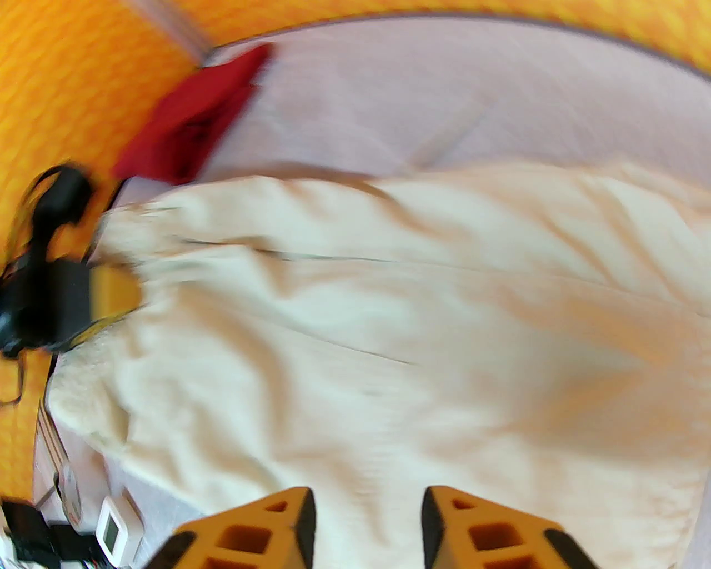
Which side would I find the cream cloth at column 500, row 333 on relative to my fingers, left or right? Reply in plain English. Easy: right.
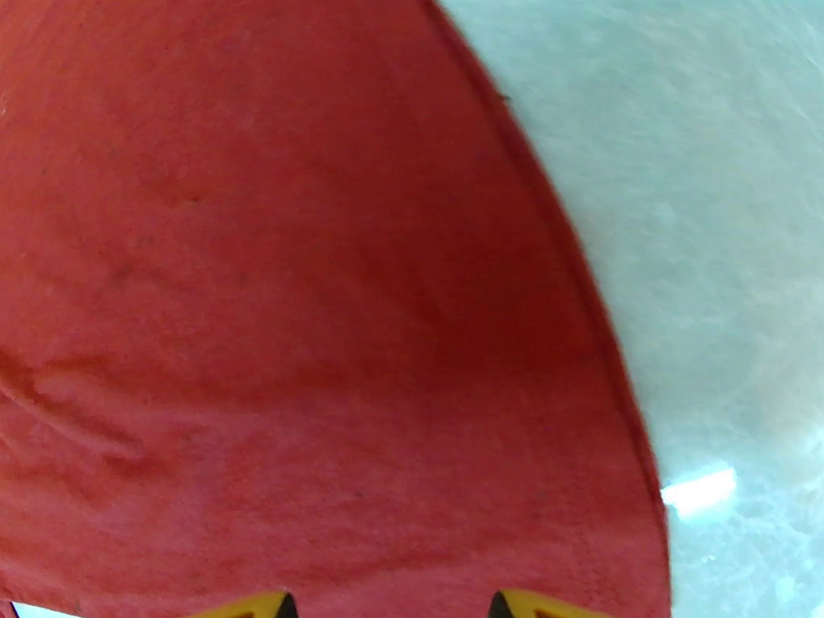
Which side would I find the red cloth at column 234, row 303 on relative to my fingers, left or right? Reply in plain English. Easy: left.
